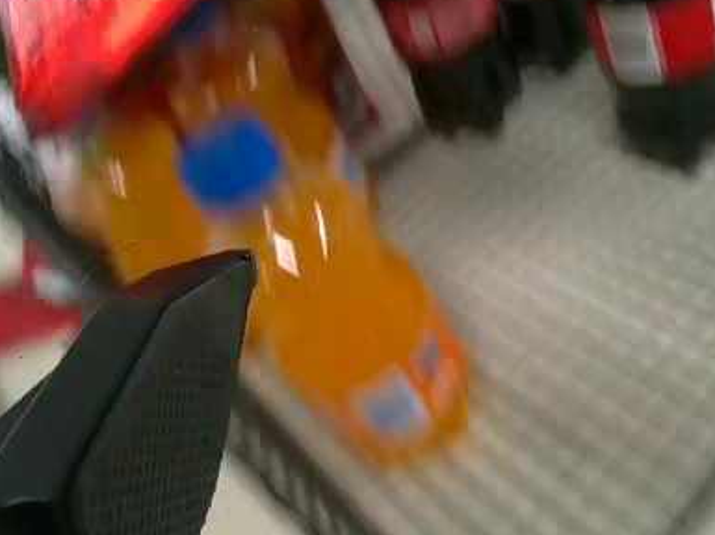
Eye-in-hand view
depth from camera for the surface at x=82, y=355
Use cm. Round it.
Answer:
Roughly 7 cm
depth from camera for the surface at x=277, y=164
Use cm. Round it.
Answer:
Roughly 22 cm
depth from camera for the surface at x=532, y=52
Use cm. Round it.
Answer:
Roughly 41 cm
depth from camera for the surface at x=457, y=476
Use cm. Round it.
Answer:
Roughly 30 cm
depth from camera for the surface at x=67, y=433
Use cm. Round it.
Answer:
Roughly 6 cm
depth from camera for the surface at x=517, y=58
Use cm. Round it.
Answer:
Roughly 42 cm
